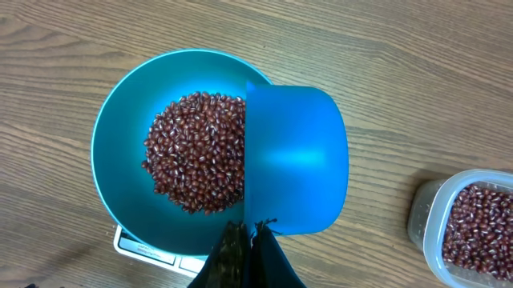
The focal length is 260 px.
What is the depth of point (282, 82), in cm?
31.1
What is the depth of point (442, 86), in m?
0.312
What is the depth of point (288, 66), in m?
0.311
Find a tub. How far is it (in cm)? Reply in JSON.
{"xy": [465, 232], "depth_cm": 28.7}
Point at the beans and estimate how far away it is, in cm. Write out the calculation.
Position in the image: (196, 152)
Endpoints: (191, 212), (194, 92)
Span in the image = sqrt((194 - 191)**2 + (212 - 92)**2) = 120 px
Actual span ~ 12.0 cm
Distance = focal length * actual span / span in the image = 260 * 12.0 / 120 = 26.0 cm
